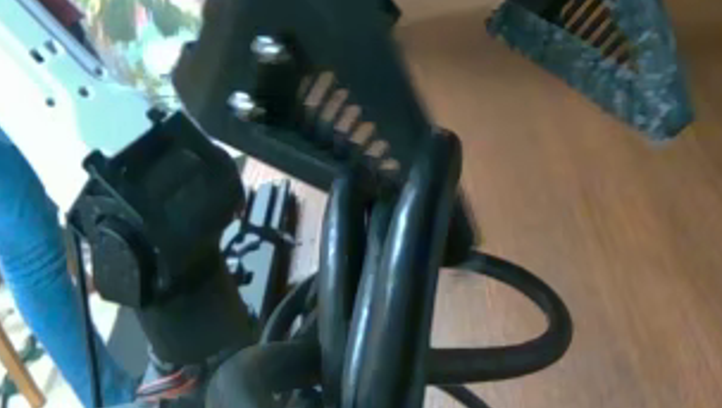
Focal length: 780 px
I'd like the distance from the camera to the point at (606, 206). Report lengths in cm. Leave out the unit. 55.3
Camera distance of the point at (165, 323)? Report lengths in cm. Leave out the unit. 44.1
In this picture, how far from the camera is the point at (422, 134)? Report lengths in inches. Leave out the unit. 6.5
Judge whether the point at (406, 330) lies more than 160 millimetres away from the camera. no
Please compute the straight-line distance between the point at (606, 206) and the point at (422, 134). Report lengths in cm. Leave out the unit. 42.1
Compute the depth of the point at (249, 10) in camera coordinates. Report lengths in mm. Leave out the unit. 163
